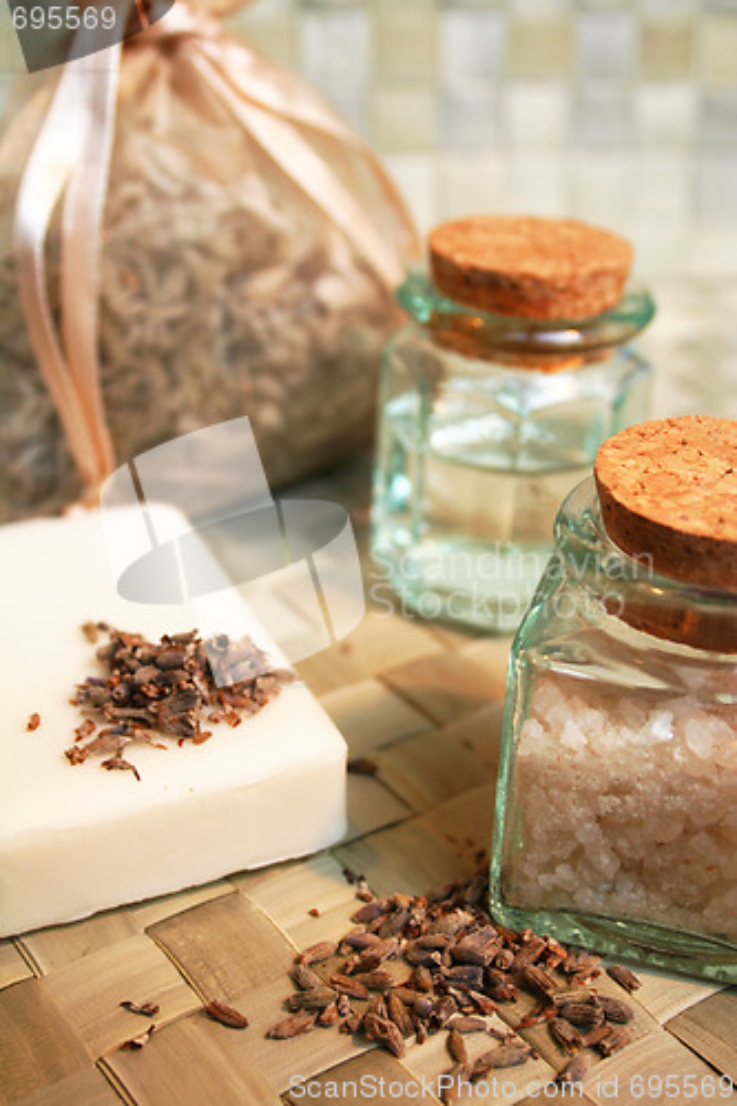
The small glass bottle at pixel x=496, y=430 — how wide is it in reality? 40 mm
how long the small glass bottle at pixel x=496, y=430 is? 76 mm
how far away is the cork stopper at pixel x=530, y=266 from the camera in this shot 346 mm
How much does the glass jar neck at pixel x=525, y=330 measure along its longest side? 41 mm
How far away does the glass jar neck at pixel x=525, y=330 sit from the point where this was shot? 348 mm
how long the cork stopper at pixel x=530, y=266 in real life 34 mm
